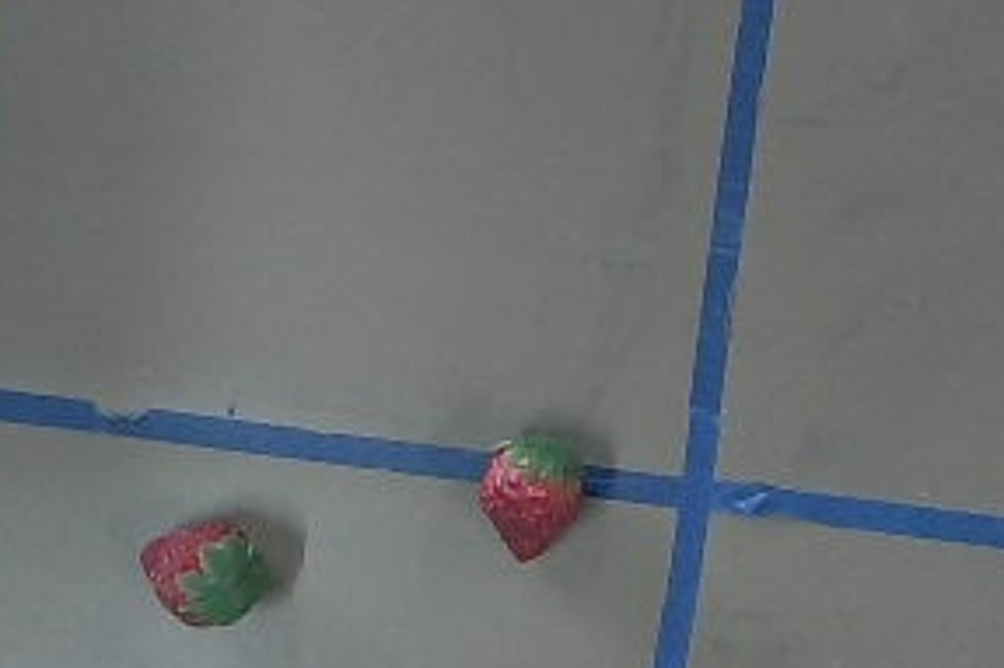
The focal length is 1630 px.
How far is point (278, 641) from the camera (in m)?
0.514
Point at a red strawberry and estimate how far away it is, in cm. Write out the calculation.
Location: (536, 480)
Endpoints: (494, 526), (571, 449)
Size in the image = √((571 - 494)² + (526 - 449)²) = 109 px
True size ≈ 3.3 cm
Depth = focal length · true size / size in the image = 1630 · 3.3 / 109 = 49.3 cm
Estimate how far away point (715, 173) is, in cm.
50.3
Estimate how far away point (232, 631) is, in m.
0.513
